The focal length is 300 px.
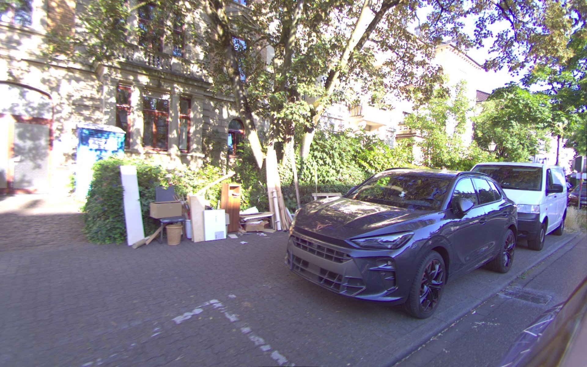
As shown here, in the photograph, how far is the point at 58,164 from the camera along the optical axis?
1089 cm

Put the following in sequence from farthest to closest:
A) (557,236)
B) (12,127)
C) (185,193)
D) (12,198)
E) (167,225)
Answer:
(12,127), (12,198), (557,236), (185,193), (167,225)

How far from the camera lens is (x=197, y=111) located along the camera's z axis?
12853 millimetres

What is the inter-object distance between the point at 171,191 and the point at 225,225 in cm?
126

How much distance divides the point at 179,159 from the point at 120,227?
23.6ft

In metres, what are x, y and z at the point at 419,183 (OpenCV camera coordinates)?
(2.29, 0.05, 5.32)

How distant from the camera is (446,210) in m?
3.59

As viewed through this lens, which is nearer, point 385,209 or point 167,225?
point 385,209

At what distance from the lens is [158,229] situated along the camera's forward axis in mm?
5748

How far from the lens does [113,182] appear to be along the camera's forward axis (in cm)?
568

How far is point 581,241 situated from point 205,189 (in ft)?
31.0

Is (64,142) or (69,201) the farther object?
(64,142)

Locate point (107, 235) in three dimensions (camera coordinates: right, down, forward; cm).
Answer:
(-328, 96, 548)

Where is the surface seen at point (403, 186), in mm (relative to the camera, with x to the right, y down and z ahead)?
(1692, 87, 4502)

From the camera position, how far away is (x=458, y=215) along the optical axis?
3682mm

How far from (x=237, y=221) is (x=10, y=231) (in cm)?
423

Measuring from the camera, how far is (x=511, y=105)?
10.1 metres

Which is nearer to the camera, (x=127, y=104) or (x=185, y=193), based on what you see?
(x=185, y=193)

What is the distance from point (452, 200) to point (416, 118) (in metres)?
19.7

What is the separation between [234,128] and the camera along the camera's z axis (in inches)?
733

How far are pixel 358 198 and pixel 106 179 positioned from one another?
4.55 m

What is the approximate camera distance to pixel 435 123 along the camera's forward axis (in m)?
20.8

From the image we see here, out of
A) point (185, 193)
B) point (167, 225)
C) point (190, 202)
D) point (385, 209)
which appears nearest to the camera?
point (385, 209)
